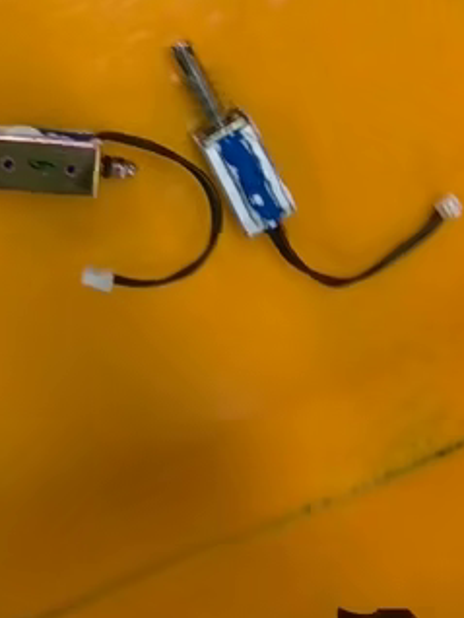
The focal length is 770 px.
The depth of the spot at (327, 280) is 22.8cm.
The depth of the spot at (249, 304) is 22.6cm.
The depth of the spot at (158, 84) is 19.5cm.
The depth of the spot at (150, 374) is 22.9cm.
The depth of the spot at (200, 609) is 24.3cm.
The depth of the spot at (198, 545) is 25.8cm.
